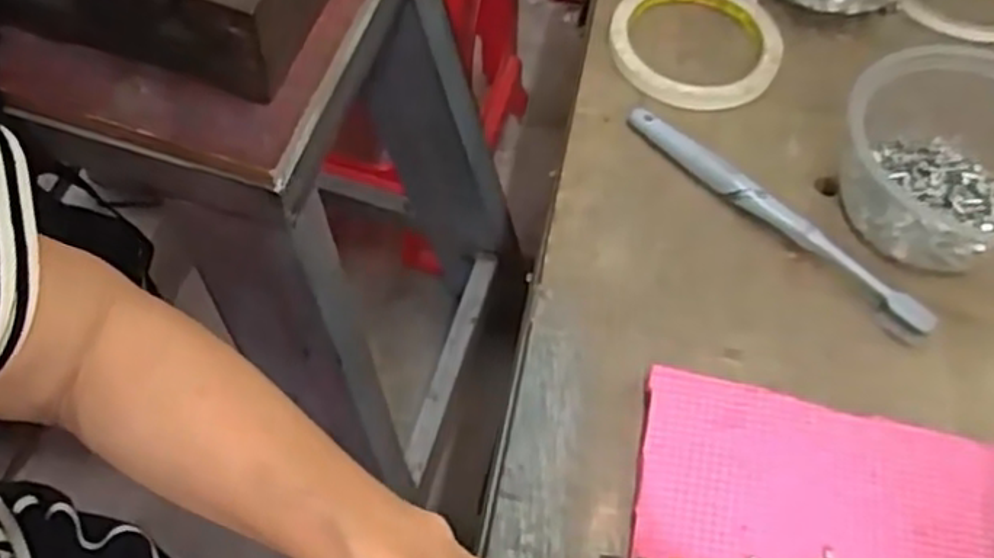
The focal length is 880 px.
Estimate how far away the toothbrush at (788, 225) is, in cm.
45.2
